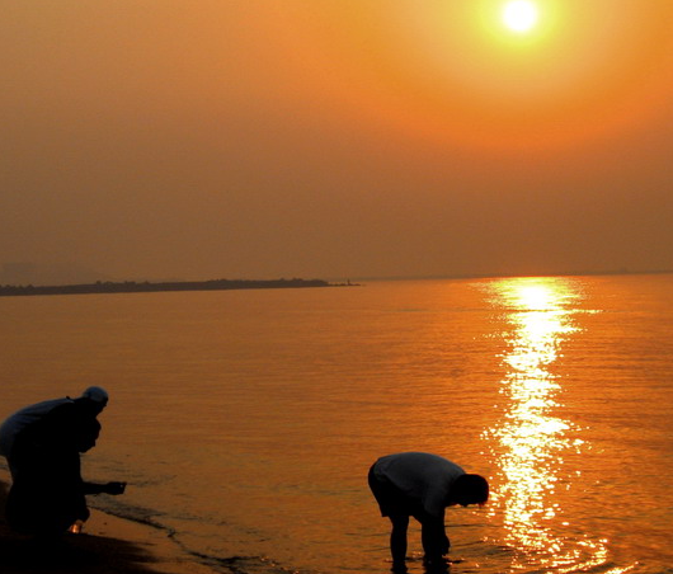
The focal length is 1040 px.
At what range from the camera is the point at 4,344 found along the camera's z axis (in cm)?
6817

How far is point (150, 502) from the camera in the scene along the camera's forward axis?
16.3 meters

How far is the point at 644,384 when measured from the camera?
4104 cm

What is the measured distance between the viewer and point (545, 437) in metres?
25.7

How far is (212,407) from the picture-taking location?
1222 inches

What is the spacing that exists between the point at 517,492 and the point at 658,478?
11.8 ft

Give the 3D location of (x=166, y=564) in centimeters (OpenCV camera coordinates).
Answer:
(-194, 317, 1196)

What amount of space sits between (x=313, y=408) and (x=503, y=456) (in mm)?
9602

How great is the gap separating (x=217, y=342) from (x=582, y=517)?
5681 centimetres

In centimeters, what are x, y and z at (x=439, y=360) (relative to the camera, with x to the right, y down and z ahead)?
(541, 383, 5546)

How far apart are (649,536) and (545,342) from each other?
190ft

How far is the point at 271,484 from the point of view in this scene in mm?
18165

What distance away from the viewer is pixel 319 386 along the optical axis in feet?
127

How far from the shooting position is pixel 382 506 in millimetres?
11464

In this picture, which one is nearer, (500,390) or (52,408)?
(52,408)

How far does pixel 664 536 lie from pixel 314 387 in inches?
933

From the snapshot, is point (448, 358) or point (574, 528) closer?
point (574, 528)

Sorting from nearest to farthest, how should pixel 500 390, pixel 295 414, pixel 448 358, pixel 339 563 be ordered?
pixel 339 563 < pixel 295 414 < pixel 500 390 < pixel 448 358

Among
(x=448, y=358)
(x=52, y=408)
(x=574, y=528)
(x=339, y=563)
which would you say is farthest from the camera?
(x=448, y=358)

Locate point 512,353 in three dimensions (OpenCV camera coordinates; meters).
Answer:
(10.04, 3.80, 60.69)

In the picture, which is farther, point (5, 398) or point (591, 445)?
point (5, 398)

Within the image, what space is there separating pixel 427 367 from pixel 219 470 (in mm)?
30905

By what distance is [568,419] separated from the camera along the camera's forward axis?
97.7 ft
